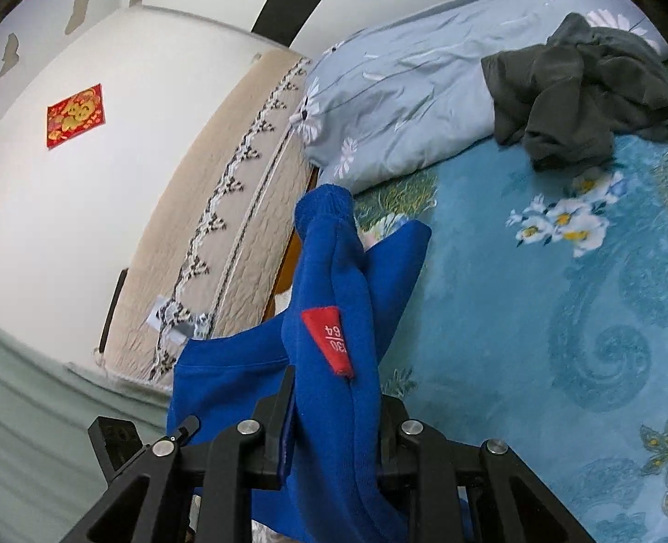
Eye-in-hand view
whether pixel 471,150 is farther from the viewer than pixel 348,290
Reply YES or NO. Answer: YES
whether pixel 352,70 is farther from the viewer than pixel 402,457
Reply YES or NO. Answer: YES
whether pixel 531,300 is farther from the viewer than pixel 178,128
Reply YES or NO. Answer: NO
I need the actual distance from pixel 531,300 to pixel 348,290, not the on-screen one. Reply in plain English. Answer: Measured point to point, pixel 531,300 and pixel 348,290 are 35.7 cm apart.
